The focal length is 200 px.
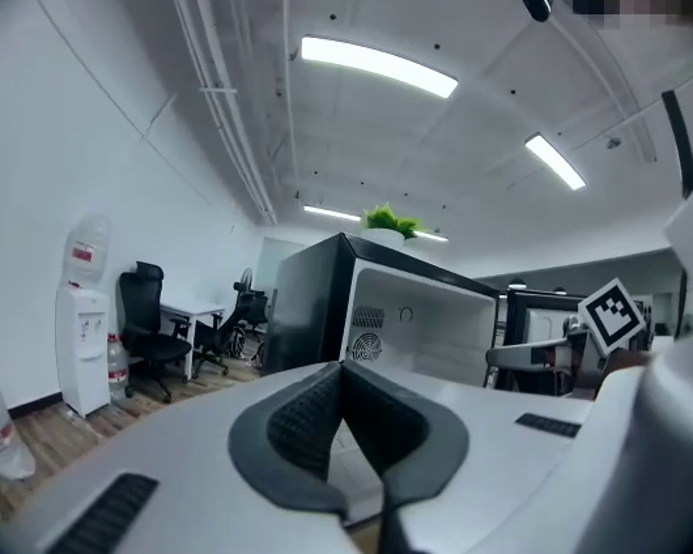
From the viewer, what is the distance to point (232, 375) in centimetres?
201.5

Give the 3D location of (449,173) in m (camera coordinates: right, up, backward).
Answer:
(1.903, 1.889, -3.117)

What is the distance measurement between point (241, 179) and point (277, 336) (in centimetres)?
384.8

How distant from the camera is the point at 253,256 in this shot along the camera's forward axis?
14.651 feet

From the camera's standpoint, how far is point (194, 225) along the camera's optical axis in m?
2.19

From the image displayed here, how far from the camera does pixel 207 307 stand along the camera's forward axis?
2.17 meters

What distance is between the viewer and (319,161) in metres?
3.42

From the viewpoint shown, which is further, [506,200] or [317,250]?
[506,200]

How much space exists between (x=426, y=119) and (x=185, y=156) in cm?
314.1

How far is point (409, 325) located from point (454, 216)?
16.266 feet

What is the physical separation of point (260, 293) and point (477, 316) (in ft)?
14.98

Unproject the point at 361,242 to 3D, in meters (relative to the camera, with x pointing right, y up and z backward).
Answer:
(0.016, 0.036, -0.203)

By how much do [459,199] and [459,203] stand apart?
0.416 feet

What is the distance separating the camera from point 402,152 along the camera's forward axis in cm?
289.7

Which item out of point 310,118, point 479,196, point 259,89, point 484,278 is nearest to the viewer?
point 259,89

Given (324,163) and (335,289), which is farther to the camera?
(324,163)

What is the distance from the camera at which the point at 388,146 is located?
9.288 ft

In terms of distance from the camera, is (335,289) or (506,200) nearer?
(335,289)

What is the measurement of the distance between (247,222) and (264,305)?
75.33 inches

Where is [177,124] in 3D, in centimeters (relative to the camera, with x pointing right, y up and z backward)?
(-176.6, 157.7, -130.7)

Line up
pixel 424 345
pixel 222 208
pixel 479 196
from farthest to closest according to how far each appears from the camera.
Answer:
pixel 479 196 > pixel 222 208 > pixel 424 345

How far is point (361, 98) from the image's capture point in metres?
2.01

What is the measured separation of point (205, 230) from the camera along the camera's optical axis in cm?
248.6
